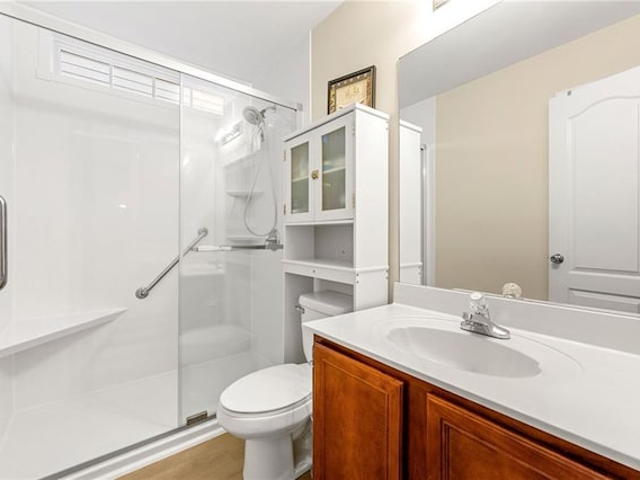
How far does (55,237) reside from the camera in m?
1.95

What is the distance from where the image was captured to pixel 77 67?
6.50ft

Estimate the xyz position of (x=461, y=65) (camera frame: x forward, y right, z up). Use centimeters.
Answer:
(121, 57, 71)

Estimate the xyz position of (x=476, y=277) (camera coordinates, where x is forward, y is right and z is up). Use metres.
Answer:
(1.17, 0.61, -0.15)

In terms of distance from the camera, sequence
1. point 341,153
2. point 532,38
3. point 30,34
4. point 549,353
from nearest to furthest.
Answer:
point 549,353, point 532,38, point 341,153, point 30,34

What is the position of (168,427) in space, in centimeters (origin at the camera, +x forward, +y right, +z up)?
(165, -85, -105)

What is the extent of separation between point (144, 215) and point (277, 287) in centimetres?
118

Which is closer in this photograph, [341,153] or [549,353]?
[549,353]

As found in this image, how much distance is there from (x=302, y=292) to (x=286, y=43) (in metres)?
1.67

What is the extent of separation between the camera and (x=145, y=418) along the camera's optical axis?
1743 mm

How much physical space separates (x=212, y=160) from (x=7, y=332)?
1.48 metres

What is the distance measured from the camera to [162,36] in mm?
1929

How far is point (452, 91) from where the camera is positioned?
124 cm

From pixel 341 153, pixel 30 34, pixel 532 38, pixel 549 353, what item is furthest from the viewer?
pixel 30 34

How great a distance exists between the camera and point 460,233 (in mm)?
1239

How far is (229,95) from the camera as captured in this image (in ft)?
6.11

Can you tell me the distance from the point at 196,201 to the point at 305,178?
2.47ft

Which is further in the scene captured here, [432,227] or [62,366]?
[62,366]

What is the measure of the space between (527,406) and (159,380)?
2.39 m

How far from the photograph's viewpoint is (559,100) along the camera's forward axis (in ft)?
3.16

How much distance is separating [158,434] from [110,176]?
1717 millimetres

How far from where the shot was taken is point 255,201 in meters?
2.01

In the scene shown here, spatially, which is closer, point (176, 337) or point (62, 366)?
point (62, 366)
